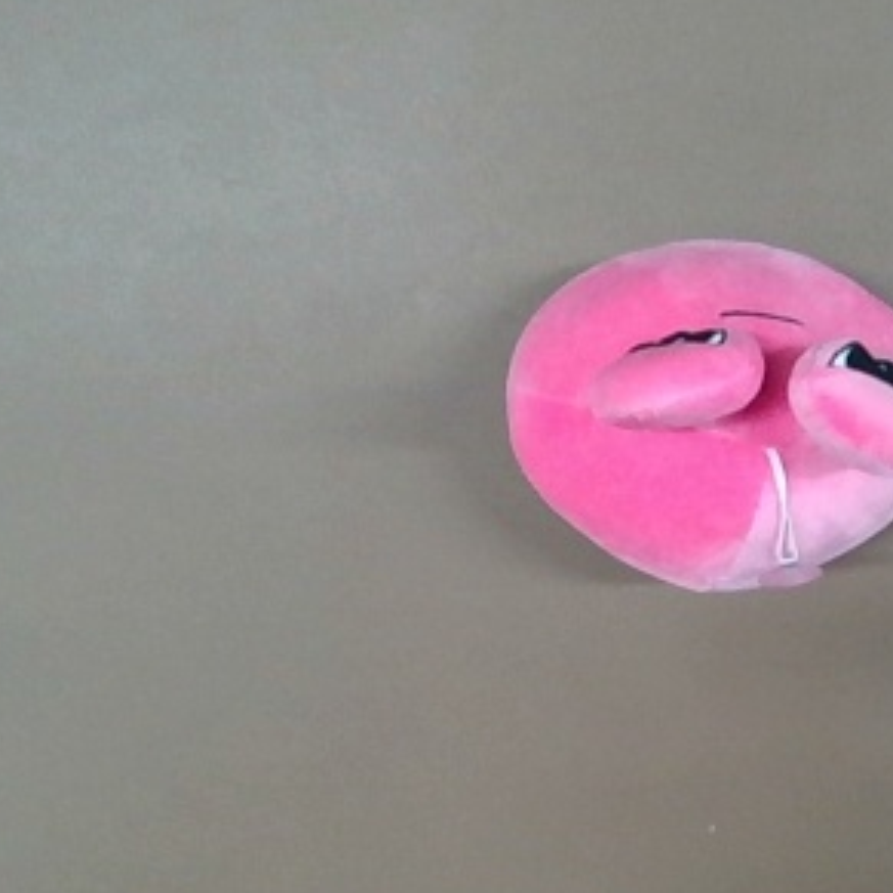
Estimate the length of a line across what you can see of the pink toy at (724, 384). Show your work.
Physical span ≈ 14.2 cm
Endpoints: (724, 243), (724, 587)
Apparent span = 587 − 243 = 344 px
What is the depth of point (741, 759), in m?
0.622
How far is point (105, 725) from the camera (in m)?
0.630
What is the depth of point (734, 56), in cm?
55.1
